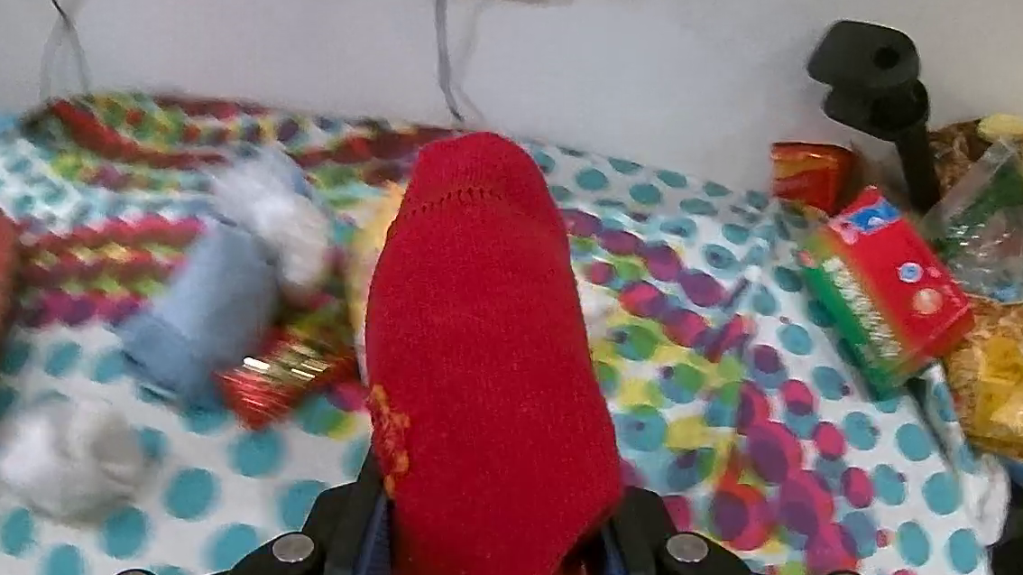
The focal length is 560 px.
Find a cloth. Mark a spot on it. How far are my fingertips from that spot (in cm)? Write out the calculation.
Where the fingertips would meet: pixel (493, 453), depth ≈ 12.9 cm
Cloth: pixel (488, 411), depth ≈ 8.7 cm
Ahead = object depth - fingertip depth = 8.7 - 12.9 = -4.2 cm
Right of the fingertips ≈ -0.1 cm
Down from the fingertips ≈ -1.9 cm
Straight-line distance = sqrt(ahead^2 + right^2 + down^2) = sqrt((-4.2)^2 + (-0.1)^2 + (-1.9)^2) = 4.6 cm
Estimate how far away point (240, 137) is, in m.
0.39
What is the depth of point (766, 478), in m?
0.22
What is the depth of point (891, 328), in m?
0.24
